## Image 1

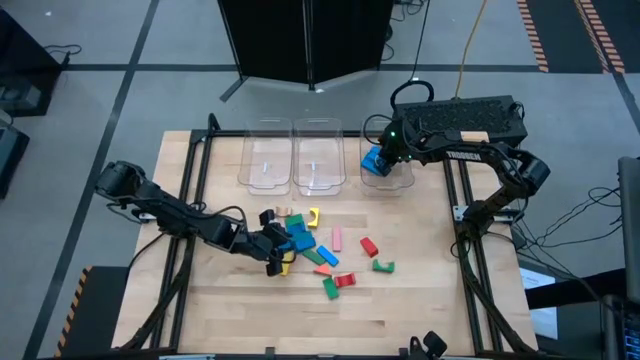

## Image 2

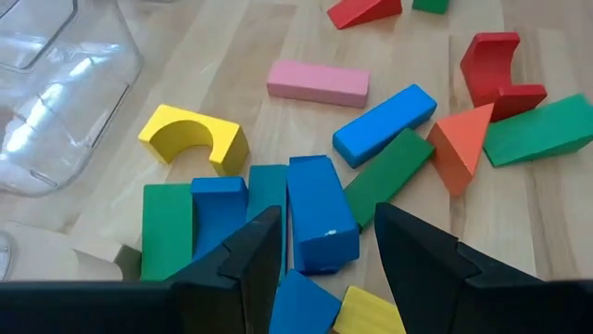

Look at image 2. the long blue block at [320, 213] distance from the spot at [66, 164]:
19 centimetres
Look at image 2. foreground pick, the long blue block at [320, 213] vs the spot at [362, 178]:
The long blue block at [320, 213]
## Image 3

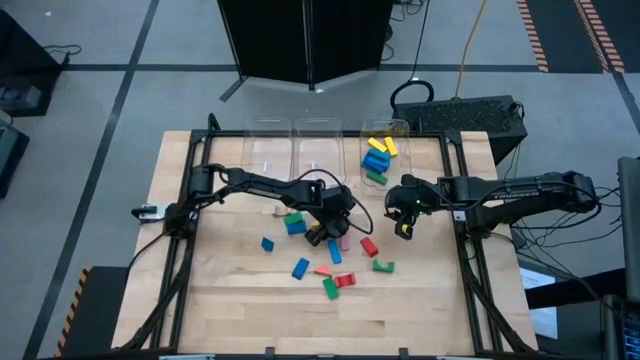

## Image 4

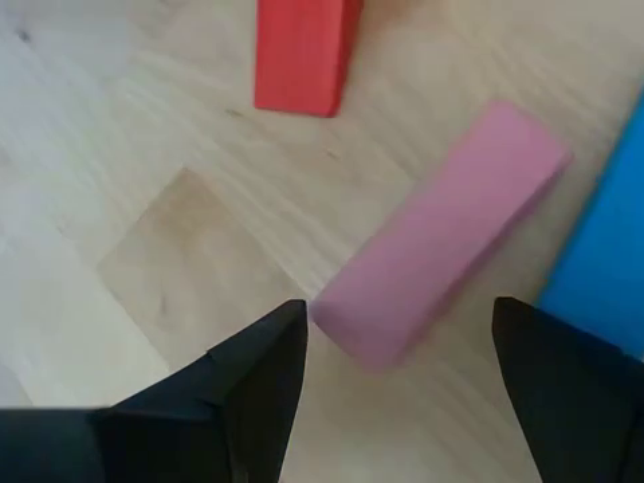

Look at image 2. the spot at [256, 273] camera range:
7 centimetres
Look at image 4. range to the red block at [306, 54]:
13 centimetres
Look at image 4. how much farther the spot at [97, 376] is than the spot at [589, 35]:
4 centimetres
